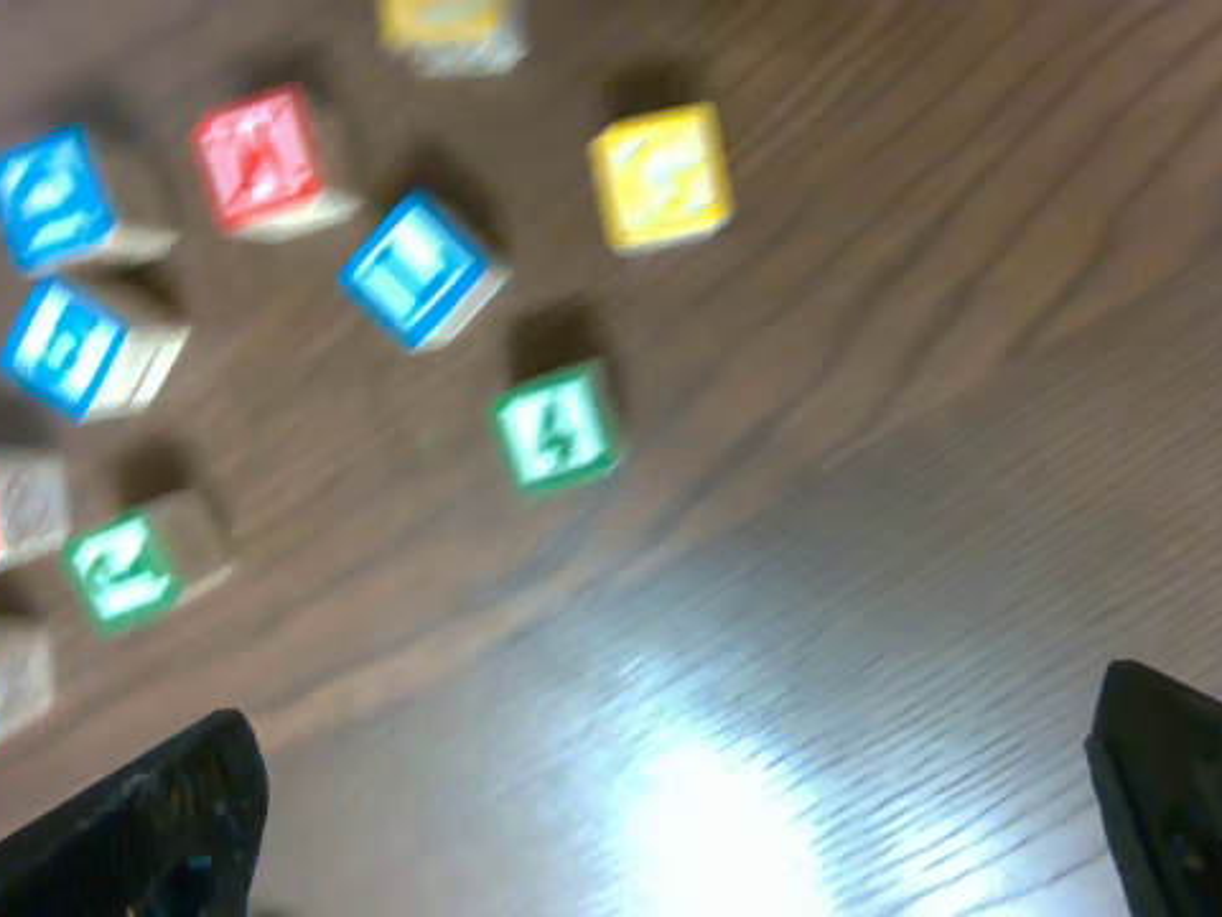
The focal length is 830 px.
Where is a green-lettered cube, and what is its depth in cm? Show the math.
Pixel: (553, 411)
Endpoints: (542, 377), (573, 485)
Apparent span = √((573 − 542)² + (485 − 377)²) = 112 px
True span ≈ 3.2 cm
Depth = focal length × true span ÷ apparent span = 830 × 3.2 ÷ 112 = 23.7 cm
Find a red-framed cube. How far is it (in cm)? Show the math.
Pixel: (266, 149)
Endpoints: (208, 189), (336, 147)
Apparent span = √((336 − 208)² + (189 − 147)²) = 135 px
True span ≈ 3.7 cm
Depth = focal length × true span ÷ apparent span = 830 × 3.7 ÷ 135 = 22.7 cm
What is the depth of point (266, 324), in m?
0.265
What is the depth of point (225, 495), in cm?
27.5
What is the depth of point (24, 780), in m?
0.296
